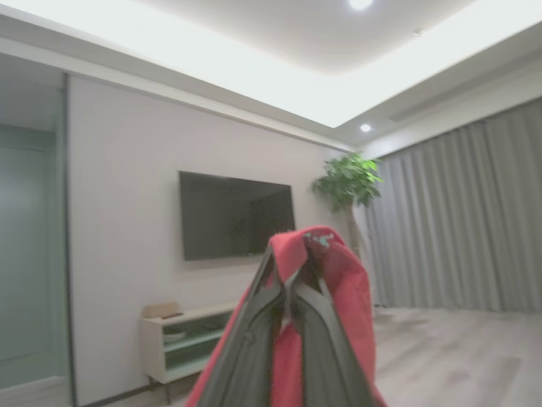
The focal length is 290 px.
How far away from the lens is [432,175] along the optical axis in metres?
3.40

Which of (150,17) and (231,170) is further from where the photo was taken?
(231,170)

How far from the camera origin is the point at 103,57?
89.67 inches

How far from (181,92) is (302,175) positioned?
148.6 centimetres

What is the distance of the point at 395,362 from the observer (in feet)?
6.01

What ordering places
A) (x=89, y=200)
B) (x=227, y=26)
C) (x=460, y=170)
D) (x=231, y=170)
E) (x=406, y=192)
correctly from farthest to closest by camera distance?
(x=406, y=192) → (x=460, y=170) → (x=231, y=170) → (x=227, y=26) → (x=89, y=200)

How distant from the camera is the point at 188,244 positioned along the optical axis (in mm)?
2222

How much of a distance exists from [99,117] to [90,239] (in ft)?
2.95

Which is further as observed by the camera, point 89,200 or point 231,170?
point 231,170

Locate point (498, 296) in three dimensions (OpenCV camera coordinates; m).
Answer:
(2.346, 0.949, 2.745)

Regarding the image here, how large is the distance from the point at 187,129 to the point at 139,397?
81.64 inches

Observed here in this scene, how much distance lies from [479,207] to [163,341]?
10.727ft

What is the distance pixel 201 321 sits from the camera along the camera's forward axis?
2.00 metres

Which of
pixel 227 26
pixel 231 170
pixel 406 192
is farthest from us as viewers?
pixel 406 192

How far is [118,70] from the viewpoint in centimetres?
239.5

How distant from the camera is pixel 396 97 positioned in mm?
3160

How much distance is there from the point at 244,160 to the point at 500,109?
8.766 feet

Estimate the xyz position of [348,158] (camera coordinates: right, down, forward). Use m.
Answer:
(0.904, -0.522, 3.361)

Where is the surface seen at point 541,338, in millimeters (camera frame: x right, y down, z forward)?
(1928, 954, 1825)

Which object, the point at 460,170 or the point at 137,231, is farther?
the point at 460,170

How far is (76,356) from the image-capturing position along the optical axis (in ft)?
5.65

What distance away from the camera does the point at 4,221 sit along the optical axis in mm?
2545

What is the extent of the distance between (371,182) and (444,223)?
98.9 centimetres
